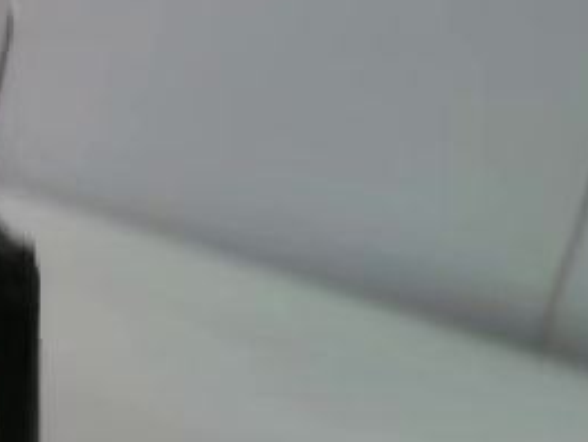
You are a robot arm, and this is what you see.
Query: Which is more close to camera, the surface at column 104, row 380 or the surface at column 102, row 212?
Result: The surface at column 104, row 380
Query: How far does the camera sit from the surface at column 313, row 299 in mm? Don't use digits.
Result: Eight hundred sixty millimetres
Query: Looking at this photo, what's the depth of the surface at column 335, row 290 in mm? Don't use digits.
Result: Eight hundred eighty-nine millimetres
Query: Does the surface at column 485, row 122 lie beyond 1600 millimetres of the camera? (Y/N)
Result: N
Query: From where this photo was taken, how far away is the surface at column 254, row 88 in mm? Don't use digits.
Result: Eight hundred eighty-seven millimetres
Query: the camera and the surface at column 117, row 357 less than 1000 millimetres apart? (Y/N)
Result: Y
